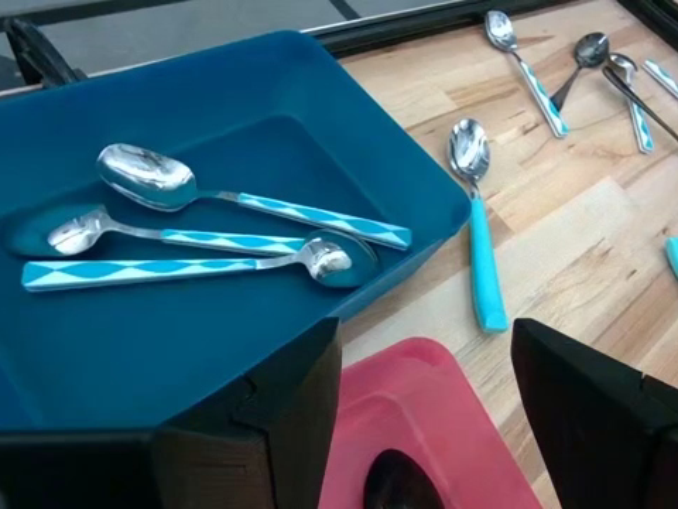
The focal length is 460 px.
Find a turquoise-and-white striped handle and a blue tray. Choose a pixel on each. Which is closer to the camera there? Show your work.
Turquoise-and-white striped handle: at (260, 245), depth ≈ 28.9 cm
Blue tray: at (103, 358), depth ≈ 24.3 cm
Depths: 24.3 < 28.9
Closer: blue tray
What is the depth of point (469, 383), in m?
0.290
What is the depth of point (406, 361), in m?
0.287
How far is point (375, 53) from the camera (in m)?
0.439
